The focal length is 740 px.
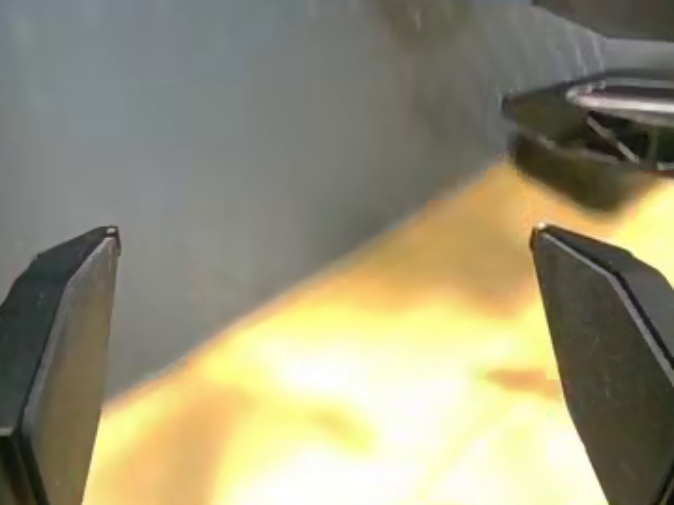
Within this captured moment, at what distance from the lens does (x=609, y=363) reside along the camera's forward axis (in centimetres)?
10.4

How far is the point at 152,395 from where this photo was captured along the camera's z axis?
0.339 meters

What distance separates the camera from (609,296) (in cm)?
10.5

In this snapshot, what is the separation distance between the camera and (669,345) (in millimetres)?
93

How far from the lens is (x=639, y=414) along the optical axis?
0.096m

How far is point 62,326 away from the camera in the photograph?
97 millimetres

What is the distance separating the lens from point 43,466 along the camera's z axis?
3.46 inches

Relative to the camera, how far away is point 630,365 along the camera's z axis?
9.8 cm

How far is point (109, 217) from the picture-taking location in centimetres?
25.7
